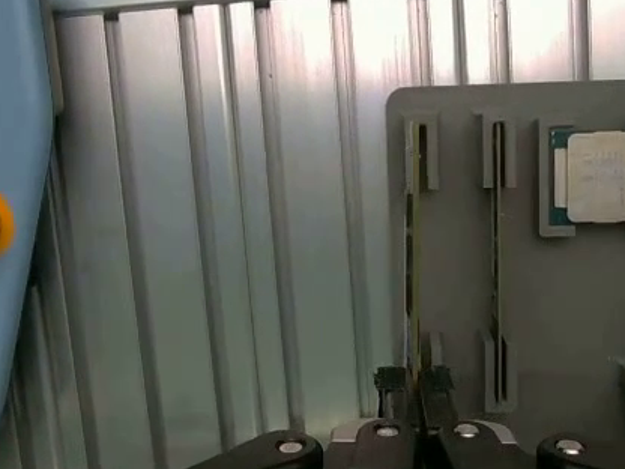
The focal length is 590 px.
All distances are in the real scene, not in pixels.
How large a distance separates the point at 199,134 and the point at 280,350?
0.409 feet

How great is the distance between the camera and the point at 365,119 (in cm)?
30.3

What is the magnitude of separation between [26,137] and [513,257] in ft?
0.801

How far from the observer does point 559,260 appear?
290 millimetres

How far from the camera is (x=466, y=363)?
0.306 m

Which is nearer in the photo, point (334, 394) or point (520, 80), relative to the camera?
point (520, 80)

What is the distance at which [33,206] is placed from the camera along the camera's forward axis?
299 mm

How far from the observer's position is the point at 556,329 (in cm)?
29.6

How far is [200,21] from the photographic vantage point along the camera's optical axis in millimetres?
308

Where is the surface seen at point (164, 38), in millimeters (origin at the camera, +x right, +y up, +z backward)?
(-77, 103, -313)

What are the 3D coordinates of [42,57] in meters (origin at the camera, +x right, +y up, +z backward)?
(-0.128, 0.084, -0.291)

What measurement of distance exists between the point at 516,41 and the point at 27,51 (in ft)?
0.774

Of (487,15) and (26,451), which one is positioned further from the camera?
(26,451)

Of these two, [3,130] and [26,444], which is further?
[26,444]

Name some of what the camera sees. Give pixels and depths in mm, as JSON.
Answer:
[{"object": "processor", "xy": [607, 176], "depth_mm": 268}]

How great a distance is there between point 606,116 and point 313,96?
148mm

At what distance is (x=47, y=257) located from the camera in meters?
0.342

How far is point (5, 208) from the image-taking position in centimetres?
29.8
